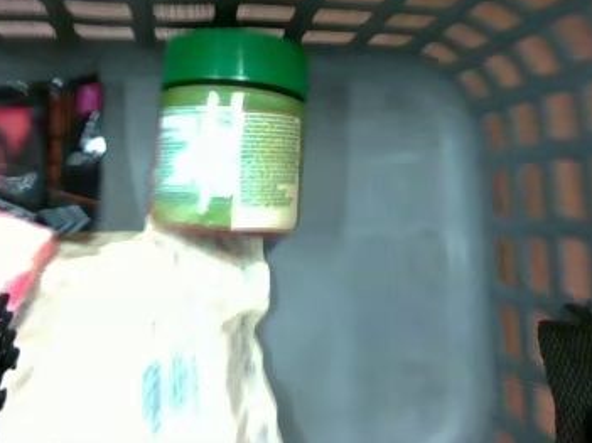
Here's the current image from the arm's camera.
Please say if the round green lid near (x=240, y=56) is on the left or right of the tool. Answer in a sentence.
From the hand's current position, the round green lid near (x=240, y=56) is to the left.

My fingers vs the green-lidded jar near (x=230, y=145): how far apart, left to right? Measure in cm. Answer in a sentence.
The sideways correction needed to align the end effector with the green-lidded jar near (x=230, y=145) is 1.8 cm left.

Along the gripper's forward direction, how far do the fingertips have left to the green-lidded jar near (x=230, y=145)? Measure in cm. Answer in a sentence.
Looking down the gripper's axis, the fingertips are behind the green-lidded jar near (x=230, y=145) by 12.2 cm.

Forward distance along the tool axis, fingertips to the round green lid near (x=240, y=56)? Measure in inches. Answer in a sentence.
Looking down the gripper's axis, the fingertips are behind the round green lid near (x=240, y=56) by 5.4 in.

